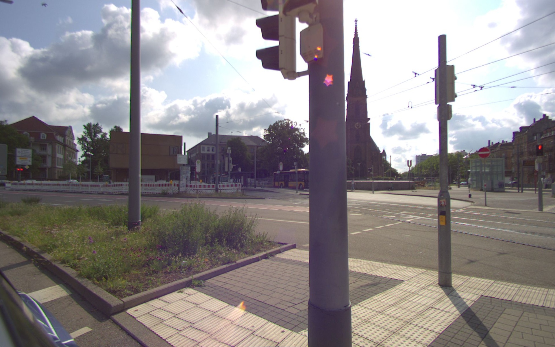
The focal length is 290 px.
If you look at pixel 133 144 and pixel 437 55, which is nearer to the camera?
pixel 437 55

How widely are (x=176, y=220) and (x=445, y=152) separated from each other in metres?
7.27

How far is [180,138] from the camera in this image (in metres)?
40.4

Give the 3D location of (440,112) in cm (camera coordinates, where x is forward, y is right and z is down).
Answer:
(166, 96, -33)

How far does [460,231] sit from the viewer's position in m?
8.11

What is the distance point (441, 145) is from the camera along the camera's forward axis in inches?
65.3

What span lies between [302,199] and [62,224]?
16701 mm

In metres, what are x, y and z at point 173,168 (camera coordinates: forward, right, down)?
(39.81, -13.84, -0.59)

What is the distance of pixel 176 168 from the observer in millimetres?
40023

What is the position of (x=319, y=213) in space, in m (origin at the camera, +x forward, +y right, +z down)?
(12.58, 2.02, 1.72)

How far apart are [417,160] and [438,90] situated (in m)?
46.7

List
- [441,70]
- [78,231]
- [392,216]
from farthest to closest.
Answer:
[392,216], [78,231], [441,70]

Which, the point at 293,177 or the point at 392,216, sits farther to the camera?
the point at 293,177

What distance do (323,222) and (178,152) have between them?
38.4m

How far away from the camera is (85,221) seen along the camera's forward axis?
8.70m

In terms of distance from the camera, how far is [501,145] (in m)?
1.57

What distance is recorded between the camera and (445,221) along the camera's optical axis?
32.5ft

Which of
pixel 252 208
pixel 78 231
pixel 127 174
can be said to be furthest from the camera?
pixel 127 174

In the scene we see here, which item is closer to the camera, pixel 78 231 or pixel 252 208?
pixel 78 231

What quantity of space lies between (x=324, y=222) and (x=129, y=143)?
34.9 meters

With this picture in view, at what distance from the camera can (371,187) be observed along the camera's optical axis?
138ft

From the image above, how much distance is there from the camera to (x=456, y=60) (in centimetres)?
157

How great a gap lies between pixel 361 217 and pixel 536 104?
320 inches
